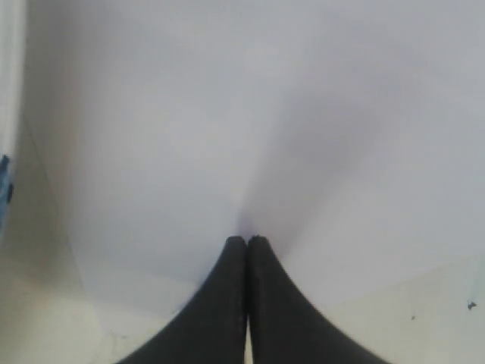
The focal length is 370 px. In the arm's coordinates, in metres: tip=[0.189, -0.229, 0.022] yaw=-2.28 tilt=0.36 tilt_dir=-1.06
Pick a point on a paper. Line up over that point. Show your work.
Paper: at (317, 127)
Where the gripper would land: (243, 260)
Error right in the picture ≈ 0.025 m
Error up in the picture ≈ 0.045 m
Picture right, in the arm's axes = (cos(yaw), sin(yaw)) = (cos(-2.28), sin(-2.28)) = (-0.651, -0.759)
Picture up, in the arm's axes = (-sin(yaw), cos(yaw)) = (0.759, -0.651)
Move = error right × picture right + error up × picture up = 0.025 × (-0.651, -0.759) + 0.045 × (0.759, -0.651) = (0.018, -0.048) m
Target = tip + move = (0.189, -0.229) + (0.018, -0.048) = (0.207, -0.277) m
Distance to move = √(0.018² + (-0.048)²) = 0.051 m
Lined up before the move (within 0.02 m)? 0.051 ≥ 0.02, so no
